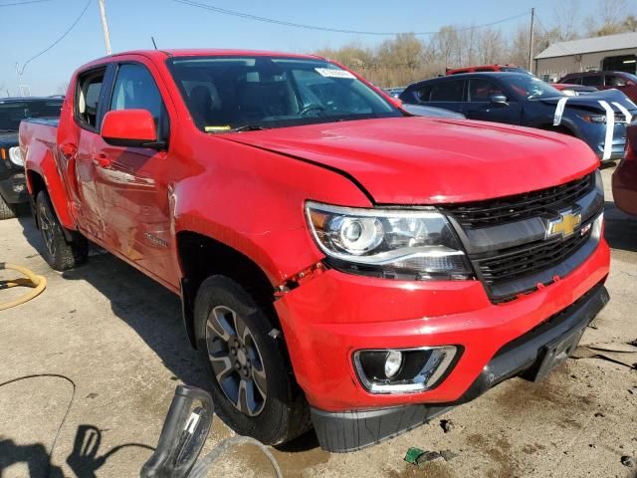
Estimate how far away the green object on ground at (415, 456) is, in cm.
237.2
